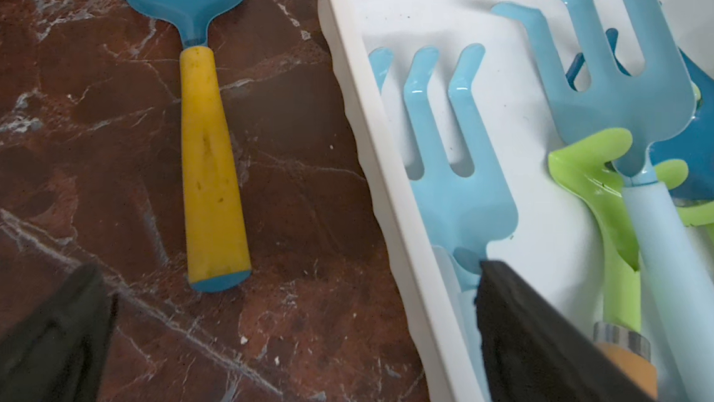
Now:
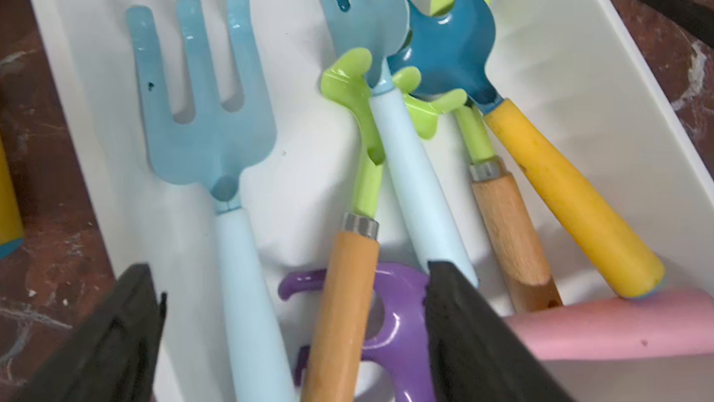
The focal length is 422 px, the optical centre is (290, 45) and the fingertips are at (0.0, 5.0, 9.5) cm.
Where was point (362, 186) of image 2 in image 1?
[620, 293]
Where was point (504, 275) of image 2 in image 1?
out of view
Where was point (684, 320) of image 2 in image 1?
out of view
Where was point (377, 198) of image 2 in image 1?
[640, 313]
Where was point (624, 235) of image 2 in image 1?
out of view
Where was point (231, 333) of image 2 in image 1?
out of view
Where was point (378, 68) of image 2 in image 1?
[639, 154]
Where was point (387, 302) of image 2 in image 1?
out of view
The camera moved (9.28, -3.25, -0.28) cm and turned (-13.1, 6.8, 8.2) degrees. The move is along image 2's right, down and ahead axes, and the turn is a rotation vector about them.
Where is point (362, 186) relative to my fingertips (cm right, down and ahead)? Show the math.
Match in image 1: (620, 293)
Lens distortion: small
Without the rotation = (620, 293) rotated by (13.1, -6.8, -8.2) degrees = (543, 127)
Disparity in x = 543 − 362 = 181 px
Pixels from centre = 543 − 290 = 253 px
Depth = (focal length × move right − pixels from centre × move ahead) ÷ disparity = (422 × 9.28 − 253 × (-0.28)) ÷ 181 = (3916.16 − (-70.84)) ÷ 181 = 3987 ÷ 181 = 22.0 cm
Right of the camera ≈ 3.7 cm
Down from the camera ≈ 6.9 cm
From the fingertips = (right, down, depth) − fingertips = (3.7, 6.9, 22.0) − (0.0, 5.0, 9.5) = (3.7, 1.9, 12.5) cm
Would closing now pinch that exact spot? no
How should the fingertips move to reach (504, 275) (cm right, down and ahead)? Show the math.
Match in image 1: out of view, so can't triangulate
Depth by eye ≈ 23.0 cm
Right of the camera ≈ 11.7 cm
Down from the camera ≈ 11.8 cm
From the fingertips = (right, down, depth) − fingertips = (11.7, 11.8, 23.0) − (0.0, 5.0, 9.5) = (11.7, 6.8, 13.5) cm
Would closing now pinch that exact spot? no
